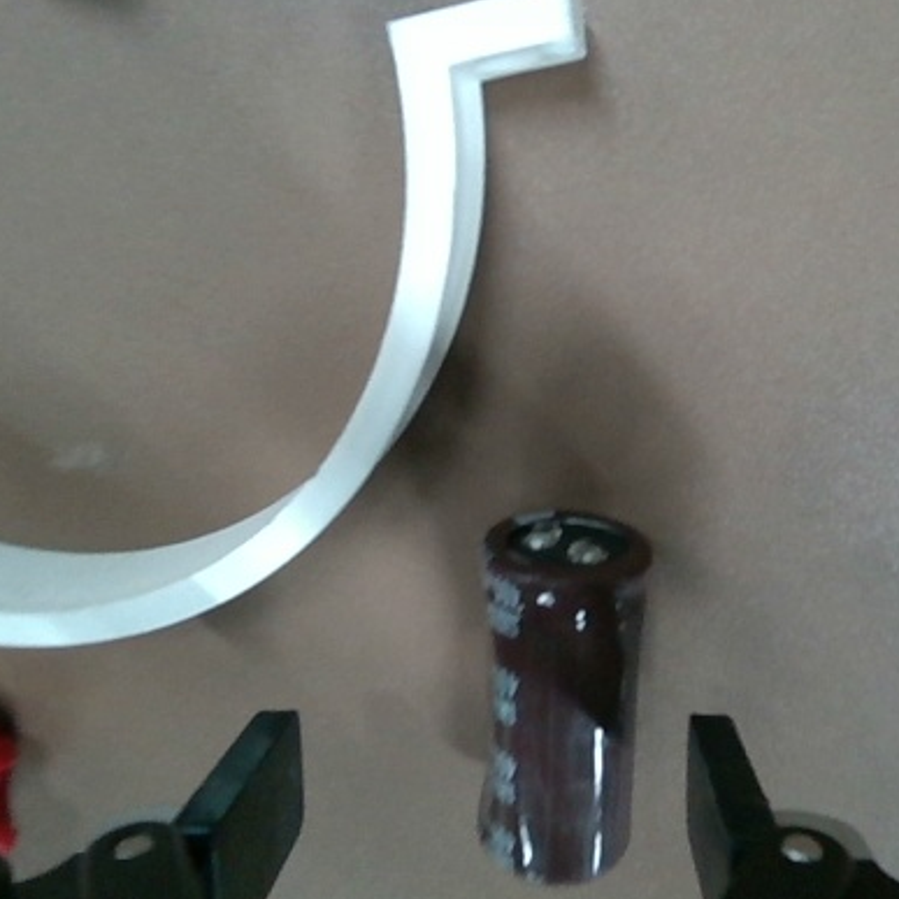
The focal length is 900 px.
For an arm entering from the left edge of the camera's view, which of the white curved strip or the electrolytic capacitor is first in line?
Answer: The white curved strip.
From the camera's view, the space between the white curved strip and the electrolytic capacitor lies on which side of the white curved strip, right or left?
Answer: Right.
